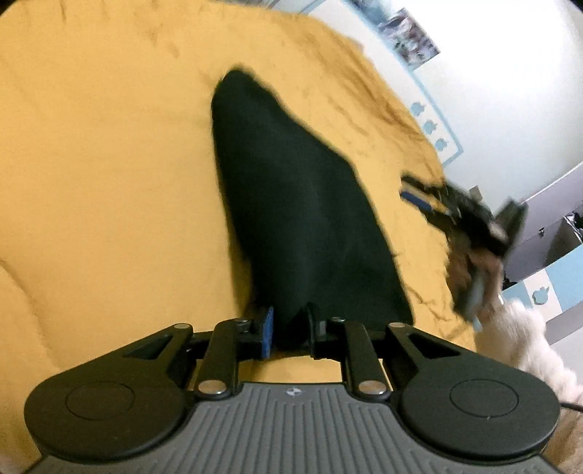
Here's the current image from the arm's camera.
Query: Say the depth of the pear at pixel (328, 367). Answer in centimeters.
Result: not in this picture
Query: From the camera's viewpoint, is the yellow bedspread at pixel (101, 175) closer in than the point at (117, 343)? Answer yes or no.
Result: no
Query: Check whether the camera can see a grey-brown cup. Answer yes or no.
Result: no
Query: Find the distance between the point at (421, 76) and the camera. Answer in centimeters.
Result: approx. 163 centimeters
